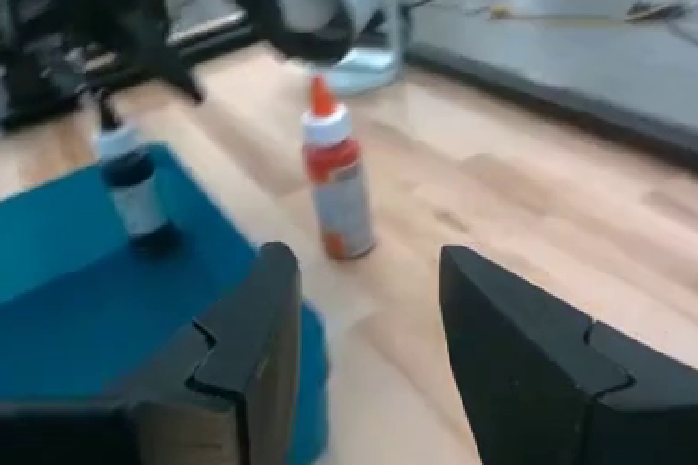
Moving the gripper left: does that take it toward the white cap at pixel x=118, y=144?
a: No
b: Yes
b: Yes
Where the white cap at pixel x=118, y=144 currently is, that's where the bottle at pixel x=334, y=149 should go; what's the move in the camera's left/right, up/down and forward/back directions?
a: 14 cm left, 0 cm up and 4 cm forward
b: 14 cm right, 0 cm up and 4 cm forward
a: 14 cm left, 0 cm up and 4 cm forward
